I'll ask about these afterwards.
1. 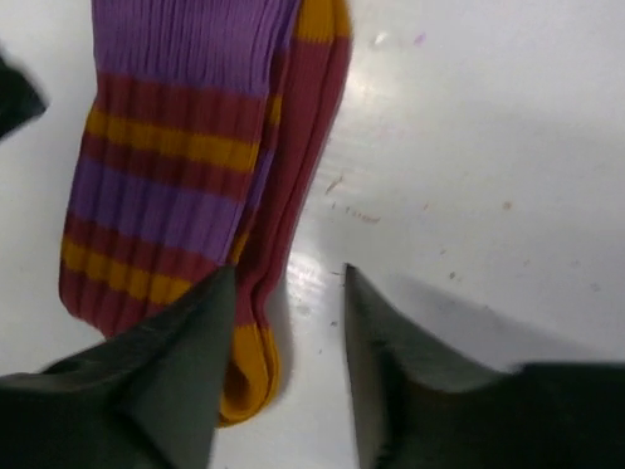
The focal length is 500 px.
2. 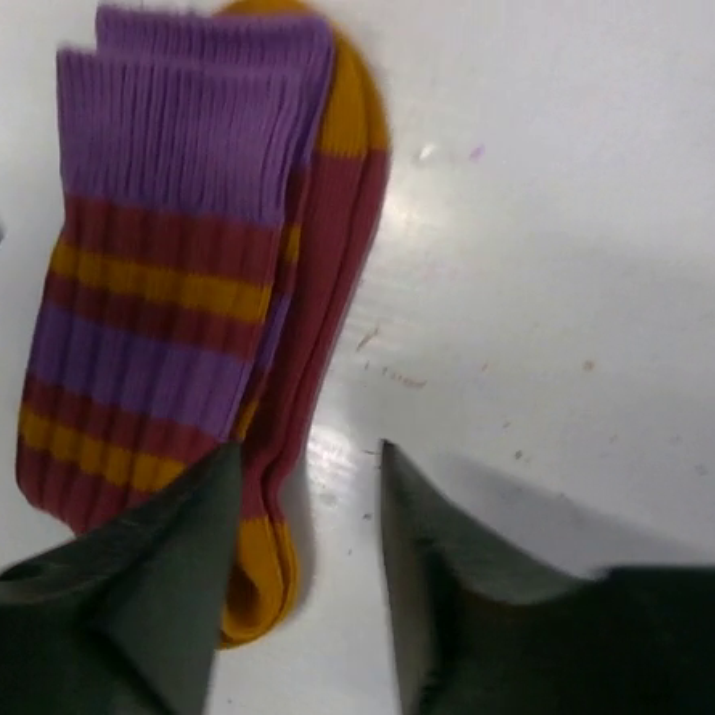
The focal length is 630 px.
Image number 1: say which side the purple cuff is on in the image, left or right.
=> left
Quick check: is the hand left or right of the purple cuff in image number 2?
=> right
